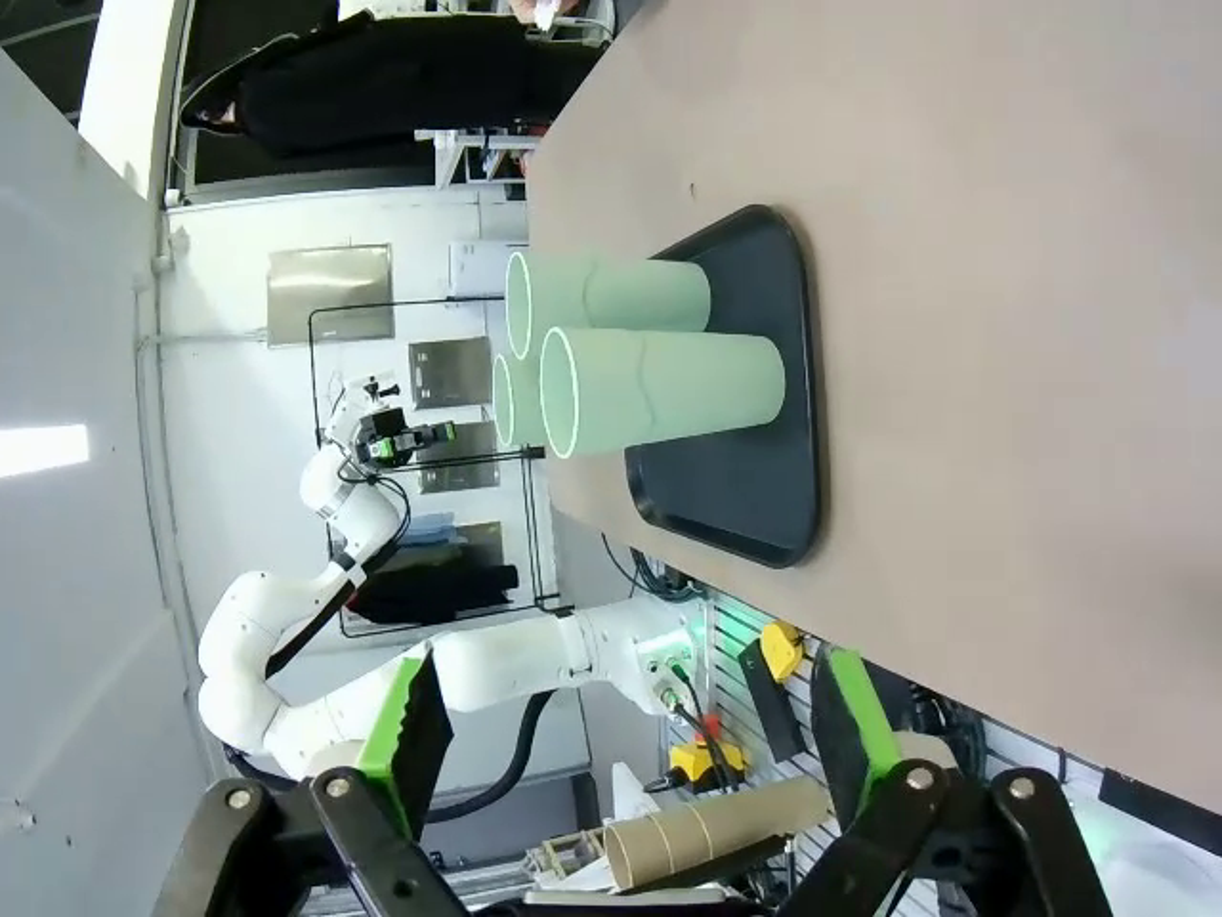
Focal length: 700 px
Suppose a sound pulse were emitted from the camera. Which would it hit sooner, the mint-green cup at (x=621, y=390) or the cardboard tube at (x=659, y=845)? the mint-green cup
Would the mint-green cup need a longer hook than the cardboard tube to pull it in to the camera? no
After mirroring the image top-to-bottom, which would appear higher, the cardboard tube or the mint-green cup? the cardboard tube
